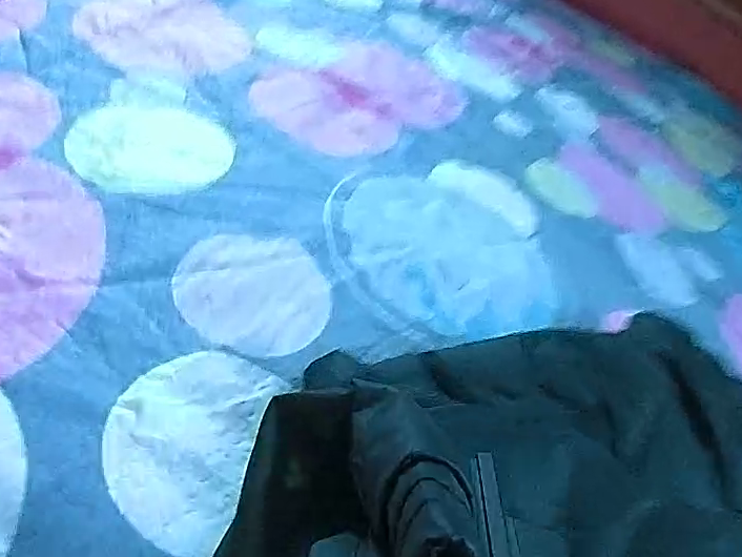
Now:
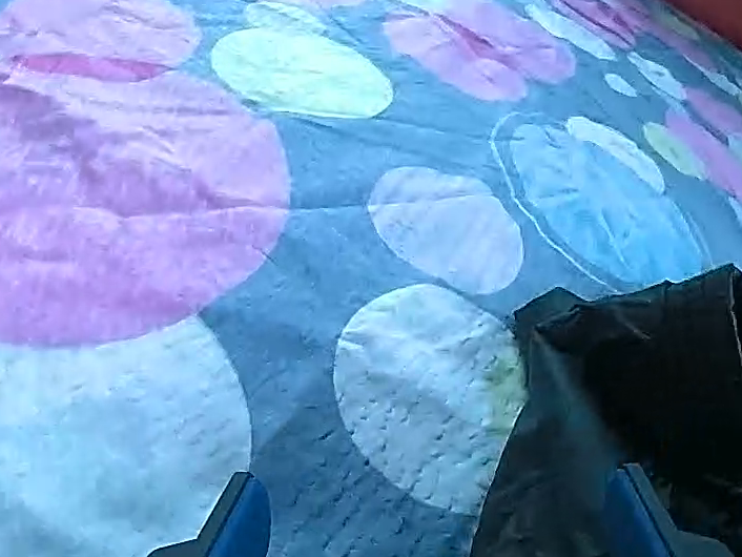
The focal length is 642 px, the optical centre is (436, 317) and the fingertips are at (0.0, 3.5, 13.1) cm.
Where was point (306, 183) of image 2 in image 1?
[120, 259]
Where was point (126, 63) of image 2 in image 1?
out of view
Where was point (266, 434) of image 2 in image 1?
[38, 488]
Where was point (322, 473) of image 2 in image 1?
[80, 522]
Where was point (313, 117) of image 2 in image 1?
[143, 193]
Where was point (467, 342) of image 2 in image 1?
[242, 405]
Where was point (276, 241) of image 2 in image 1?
[78, 316]
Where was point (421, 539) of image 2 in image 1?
out of view
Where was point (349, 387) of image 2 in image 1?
[116, 448]
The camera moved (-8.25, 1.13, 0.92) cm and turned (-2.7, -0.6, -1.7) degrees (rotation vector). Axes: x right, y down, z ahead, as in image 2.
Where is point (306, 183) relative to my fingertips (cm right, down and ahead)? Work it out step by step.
In image 1: (120, 259)
Lens distortion: too large to triangulate
Estimated depth: about 24.1 cm
Right of the camera: about -5.0 cm
Down from the camera: about -5.2 cm
From the fingertips = (right, down, depth) - fingertips = (-5.0, -5.2, 24.1) - (0.0, 3.5, 13.1) = (-5.0, -8.7, 11.0) cm
If I closed now, would that point be between the fingertips? no
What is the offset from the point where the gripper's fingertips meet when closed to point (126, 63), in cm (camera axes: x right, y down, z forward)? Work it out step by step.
In image 1: out of view, so can't triangulate
Estimated depth: about 24.4 cm
Right of the camera: about -13.7 cm
Down from the camera: about -11.2 cm
From the fingertips = (right, down, depth) - fingertips = (-13.7, -11.2, 24.4) - (0.0, 3.5, 13.1) = (-13.7, -14.7, 11.3) cm
If I closed now, would that point be between the fingertips? no
